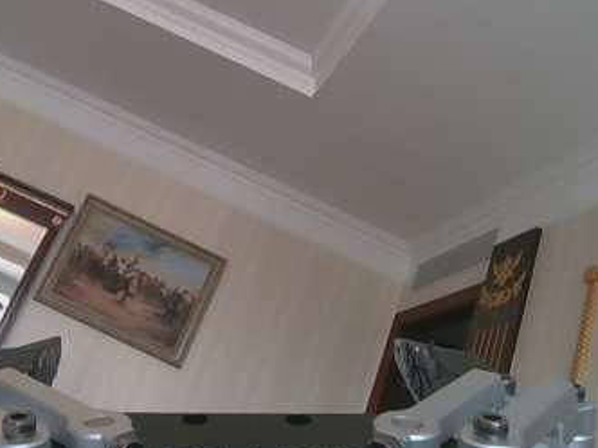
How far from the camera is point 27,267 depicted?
11.110ft

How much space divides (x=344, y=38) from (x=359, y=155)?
0.823 m

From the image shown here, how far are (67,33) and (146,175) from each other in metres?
0.894

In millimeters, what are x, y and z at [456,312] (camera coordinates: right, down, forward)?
(707, 400, 3372)

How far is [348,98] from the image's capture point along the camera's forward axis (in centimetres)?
301.8

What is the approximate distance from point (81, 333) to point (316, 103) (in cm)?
160.9

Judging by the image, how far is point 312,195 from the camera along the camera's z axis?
3954 mm

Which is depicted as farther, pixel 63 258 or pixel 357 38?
pixel 63 258

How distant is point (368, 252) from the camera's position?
405.2 centimetres

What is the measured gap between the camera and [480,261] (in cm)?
332.8

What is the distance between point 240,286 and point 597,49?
208.1 cm

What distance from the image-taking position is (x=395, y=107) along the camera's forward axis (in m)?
2.989

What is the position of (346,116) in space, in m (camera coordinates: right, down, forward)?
(0.204, -0.478, 3.150)

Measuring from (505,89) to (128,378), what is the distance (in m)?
2.172

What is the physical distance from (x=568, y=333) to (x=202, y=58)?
5.919ft

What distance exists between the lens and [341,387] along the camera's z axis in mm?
3799

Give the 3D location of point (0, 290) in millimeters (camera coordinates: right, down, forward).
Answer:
(-1461, 333, 3316)

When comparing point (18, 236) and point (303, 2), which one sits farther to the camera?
point (18, 236)

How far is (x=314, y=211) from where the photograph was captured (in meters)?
4.005

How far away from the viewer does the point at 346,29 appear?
105.42 inches

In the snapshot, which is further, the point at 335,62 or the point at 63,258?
the point at 63,258
